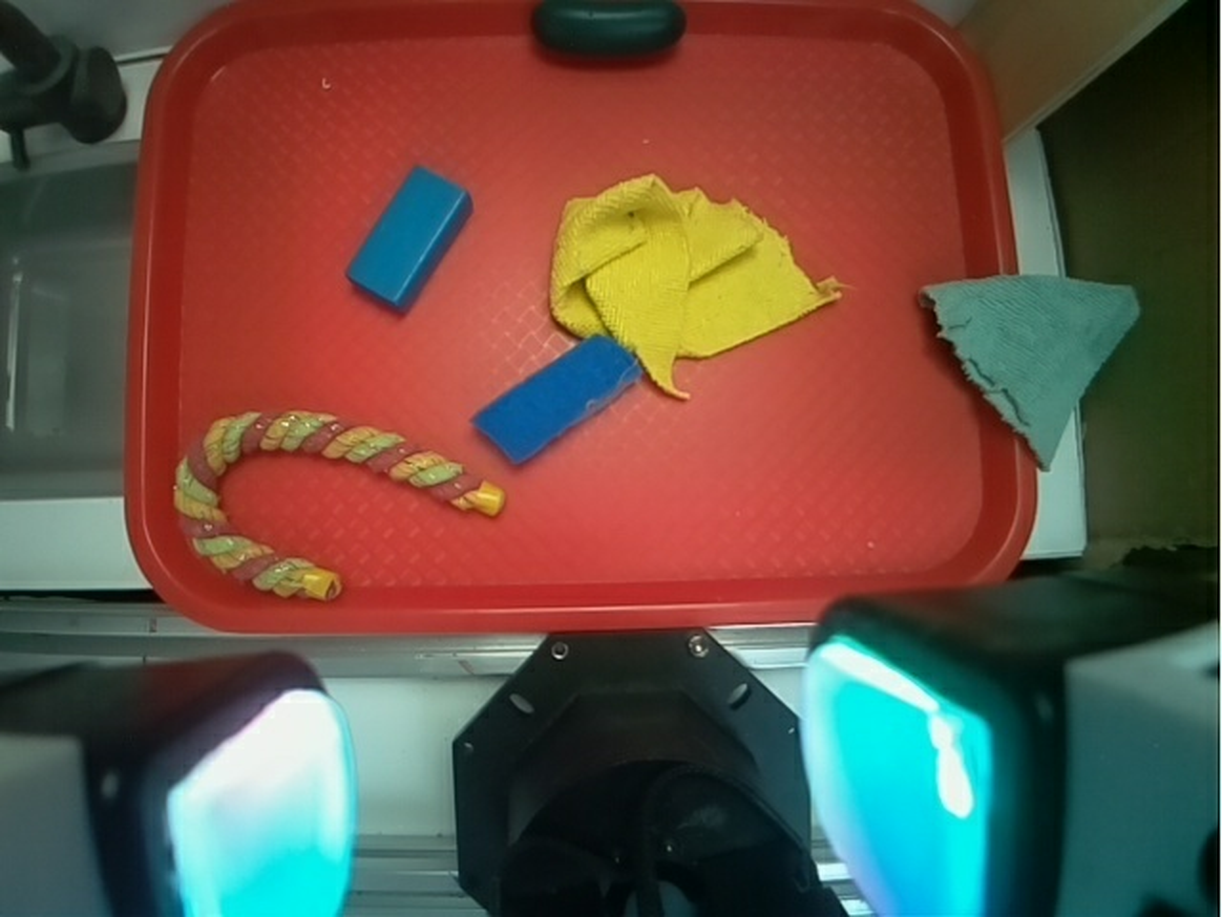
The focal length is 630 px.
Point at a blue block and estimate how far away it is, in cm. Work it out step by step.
Location: (411, 234)
Edges: (373, 295), (448, 180)
Size in pixels = sqrt((448 - 373)**2 + (295 - 180)**2) = 137 px
Actual size ~ 6.2 cm
Depth = focal length * actual size / size in pixels = 630 * 6.2 / 137 = 28.5 cm
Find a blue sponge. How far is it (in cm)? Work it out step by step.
Location: (556, 400)
Edges: (493, 443), (625, 351)
Size in pixels = sqrt((625 - 493)**2 + (443 - 351)**2) = 161 px
Actual size ~ 6.8 cm
Depth = focal length * actual size / size in pixels = 630 * 6.8 / 161 = 26.6 cm
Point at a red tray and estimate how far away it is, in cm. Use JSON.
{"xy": [841, 518], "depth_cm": 28.7}
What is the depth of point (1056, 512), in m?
0.293
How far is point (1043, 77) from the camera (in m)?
0.261
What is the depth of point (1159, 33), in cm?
22.0
